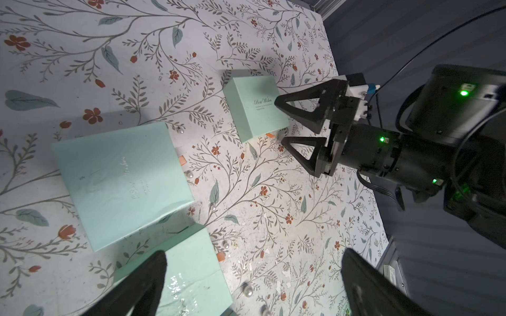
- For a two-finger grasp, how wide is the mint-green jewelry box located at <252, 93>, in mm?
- 88 millimetres.
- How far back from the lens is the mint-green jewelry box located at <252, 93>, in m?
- 0.283 metres.
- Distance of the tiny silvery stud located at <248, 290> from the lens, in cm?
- 25.7 centimetres.
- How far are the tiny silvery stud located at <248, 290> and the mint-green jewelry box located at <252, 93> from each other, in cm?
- 27.7 centimetres.
